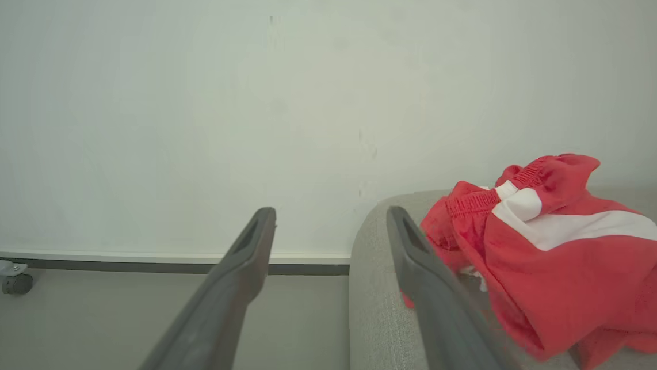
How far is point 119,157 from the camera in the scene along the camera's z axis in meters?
0.62

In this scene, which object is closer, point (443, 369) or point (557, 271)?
point (443, 369)

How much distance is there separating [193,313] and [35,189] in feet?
3.00

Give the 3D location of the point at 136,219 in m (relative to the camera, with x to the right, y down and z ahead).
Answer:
(-0.475, 0.086, 0.692)

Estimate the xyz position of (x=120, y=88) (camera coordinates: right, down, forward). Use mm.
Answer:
(-398, -185, 553)

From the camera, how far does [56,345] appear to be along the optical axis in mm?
590

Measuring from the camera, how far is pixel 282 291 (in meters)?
0.70

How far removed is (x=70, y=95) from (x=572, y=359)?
85.8 centimetres

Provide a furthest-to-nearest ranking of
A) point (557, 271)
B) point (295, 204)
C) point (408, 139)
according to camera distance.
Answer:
point (295, 204) → point (408, 139) → point (557, 271)

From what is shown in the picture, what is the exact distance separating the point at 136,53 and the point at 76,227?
0.51m

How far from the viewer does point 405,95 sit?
514 mm

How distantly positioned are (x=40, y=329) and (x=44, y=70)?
58.8 centimetres

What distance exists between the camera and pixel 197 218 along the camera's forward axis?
67.5 cm

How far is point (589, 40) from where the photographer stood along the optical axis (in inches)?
17.38

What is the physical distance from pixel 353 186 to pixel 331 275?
0.27m

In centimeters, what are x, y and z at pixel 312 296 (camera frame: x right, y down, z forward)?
(-4.2, 27.9, 67.5)

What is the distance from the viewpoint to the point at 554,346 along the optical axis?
156 mm

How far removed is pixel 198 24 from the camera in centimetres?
49.4

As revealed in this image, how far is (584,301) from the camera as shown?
157 mm

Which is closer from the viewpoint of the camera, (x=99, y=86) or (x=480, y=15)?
(x=480, y=15)

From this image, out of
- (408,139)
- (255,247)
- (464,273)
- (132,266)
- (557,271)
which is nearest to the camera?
(255,247)

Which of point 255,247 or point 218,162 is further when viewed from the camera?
point 218,162

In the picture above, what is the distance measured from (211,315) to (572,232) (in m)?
0.25
